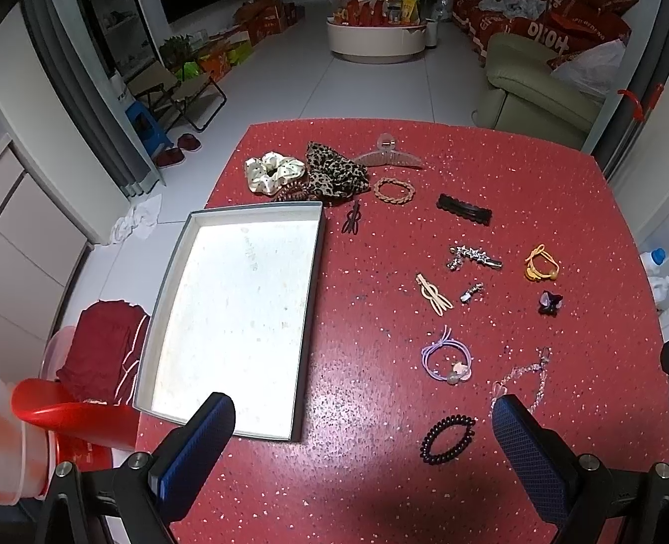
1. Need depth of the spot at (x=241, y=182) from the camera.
19.7 inches
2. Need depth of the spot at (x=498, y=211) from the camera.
16.1 inches
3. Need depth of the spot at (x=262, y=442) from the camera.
11.2 inches
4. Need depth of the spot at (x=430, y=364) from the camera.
12.1 inches
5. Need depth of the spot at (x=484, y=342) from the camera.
12.3 inches
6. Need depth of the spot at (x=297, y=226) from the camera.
16.6 inches
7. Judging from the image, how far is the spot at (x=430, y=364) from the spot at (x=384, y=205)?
9.1 inches
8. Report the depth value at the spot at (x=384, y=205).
17.0 inches
